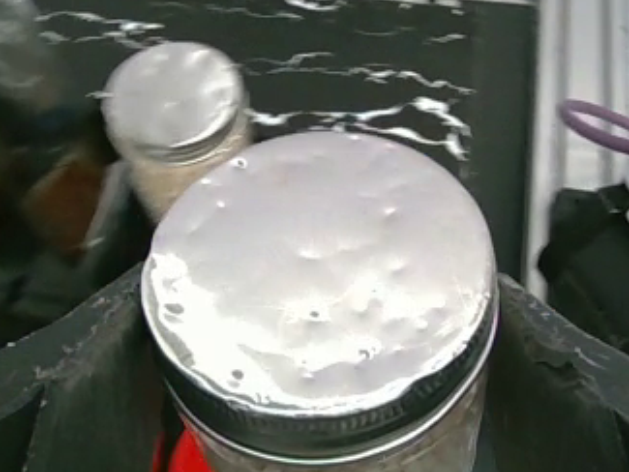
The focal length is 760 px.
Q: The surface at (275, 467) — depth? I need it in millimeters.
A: About 113 millimeters.
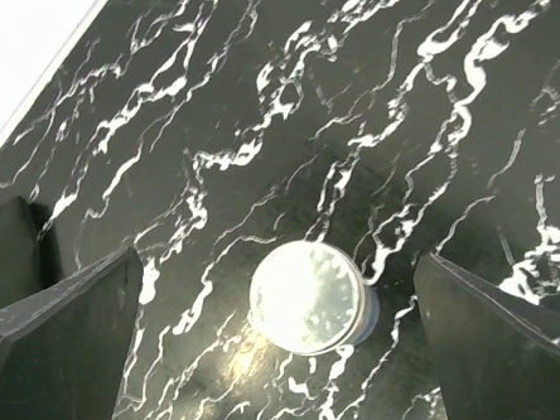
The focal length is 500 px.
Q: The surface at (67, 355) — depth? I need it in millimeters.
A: About 102 millimeters.
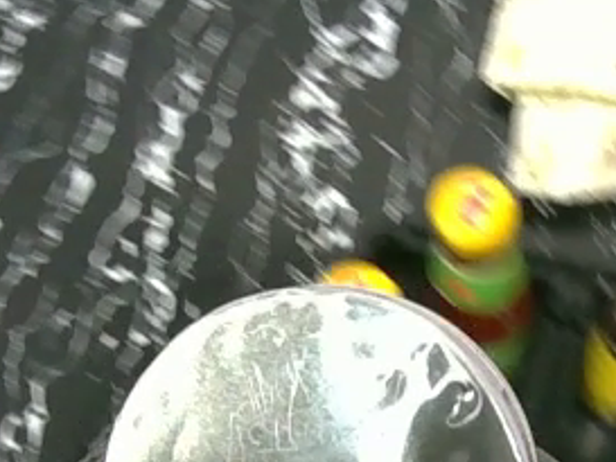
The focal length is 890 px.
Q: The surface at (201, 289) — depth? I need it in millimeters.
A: About 589 millimeters.
